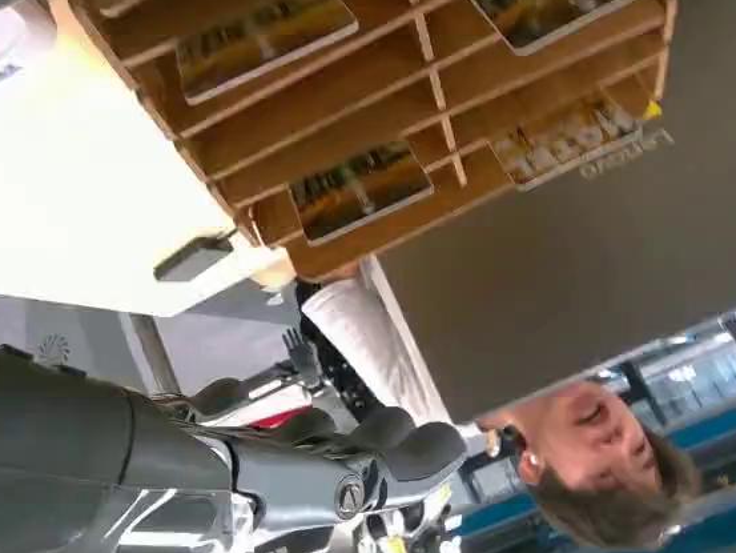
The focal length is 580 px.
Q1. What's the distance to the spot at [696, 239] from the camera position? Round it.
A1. 38 cm

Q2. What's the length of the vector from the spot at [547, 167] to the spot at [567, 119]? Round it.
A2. 3 cm

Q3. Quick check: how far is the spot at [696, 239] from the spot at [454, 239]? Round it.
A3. 15 cm

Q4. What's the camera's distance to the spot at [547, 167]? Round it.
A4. 26 cm

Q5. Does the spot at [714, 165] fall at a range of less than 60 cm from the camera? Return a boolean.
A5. true

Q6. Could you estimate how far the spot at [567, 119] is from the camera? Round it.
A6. 27 cm

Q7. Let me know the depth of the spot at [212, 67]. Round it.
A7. 17 cm

